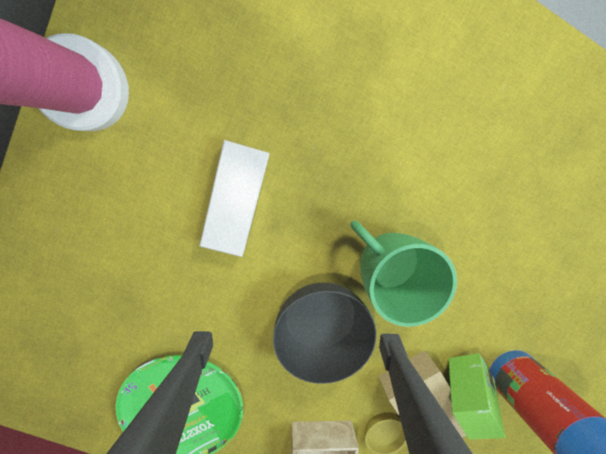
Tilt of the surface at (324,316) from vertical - 90 deg
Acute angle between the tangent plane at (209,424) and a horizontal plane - 0 deg
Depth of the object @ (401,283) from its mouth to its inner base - 7.5 cm
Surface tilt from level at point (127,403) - 21 deg
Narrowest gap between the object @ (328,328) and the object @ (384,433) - 11.9 cm
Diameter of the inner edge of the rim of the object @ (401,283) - 8.4 cm
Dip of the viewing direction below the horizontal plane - 76 deg
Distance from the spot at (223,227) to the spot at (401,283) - 23.3 cm
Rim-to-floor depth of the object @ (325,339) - 5.0 cm
